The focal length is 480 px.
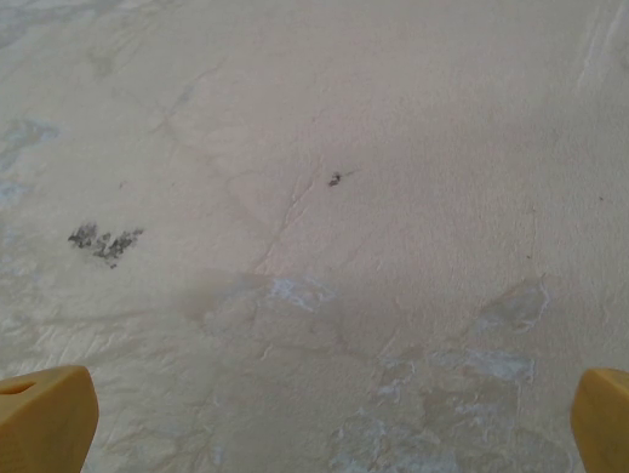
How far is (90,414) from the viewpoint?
0.10m

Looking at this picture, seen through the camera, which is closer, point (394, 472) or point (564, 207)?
point (394, 472)

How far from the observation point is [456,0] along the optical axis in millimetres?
274

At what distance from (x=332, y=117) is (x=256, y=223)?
0.227 ft

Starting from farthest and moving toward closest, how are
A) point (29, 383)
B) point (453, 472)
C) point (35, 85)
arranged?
1. point (35, 85)
2. point (453, 472)
3. point (29, 383)

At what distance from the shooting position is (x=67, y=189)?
0.22 metres

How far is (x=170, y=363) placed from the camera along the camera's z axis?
16.6 centimetres

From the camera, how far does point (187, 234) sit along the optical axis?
19.7 centimetres

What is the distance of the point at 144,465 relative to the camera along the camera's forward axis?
14.8 cm

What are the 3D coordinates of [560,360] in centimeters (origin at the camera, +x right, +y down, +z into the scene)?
(7.8, 3.9, 15.0)

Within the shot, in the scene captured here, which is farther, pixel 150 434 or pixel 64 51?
pixel 64 51

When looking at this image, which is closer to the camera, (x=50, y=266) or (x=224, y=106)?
(x=50, y=266)

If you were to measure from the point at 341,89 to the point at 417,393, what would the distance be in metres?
0.15

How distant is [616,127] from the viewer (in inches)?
7.98

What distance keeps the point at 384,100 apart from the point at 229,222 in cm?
9.8

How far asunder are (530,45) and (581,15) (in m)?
0.04

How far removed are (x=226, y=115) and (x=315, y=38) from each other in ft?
0.25

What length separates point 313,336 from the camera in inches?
6.51

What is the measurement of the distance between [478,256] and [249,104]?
0.446ft

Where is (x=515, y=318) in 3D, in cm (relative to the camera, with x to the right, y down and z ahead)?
(6.8, 2.8, 16.0)

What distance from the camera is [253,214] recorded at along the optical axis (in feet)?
0.65

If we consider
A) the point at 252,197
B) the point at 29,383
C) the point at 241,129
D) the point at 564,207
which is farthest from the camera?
the point at 241,129

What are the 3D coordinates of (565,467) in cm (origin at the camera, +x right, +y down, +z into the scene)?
(7.0, 6.5, 13.3)
